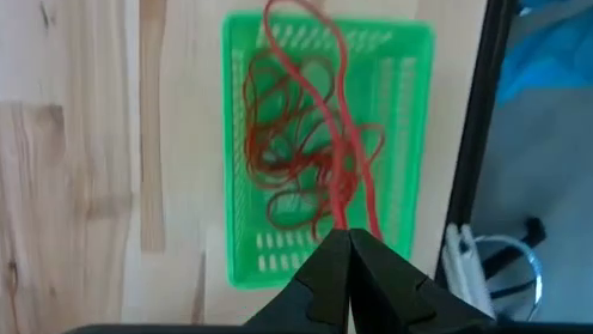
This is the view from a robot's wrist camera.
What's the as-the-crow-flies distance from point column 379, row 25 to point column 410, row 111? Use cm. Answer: About 5.2 cm apart.
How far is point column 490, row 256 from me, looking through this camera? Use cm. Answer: That's 120.9 cm.
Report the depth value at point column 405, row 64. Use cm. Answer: Estimated at 22.7 cm.
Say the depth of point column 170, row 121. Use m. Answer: 0.253 m or so.
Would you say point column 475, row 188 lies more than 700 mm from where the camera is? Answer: nope
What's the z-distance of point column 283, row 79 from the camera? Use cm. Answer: Somewhere near 25.4 cm.
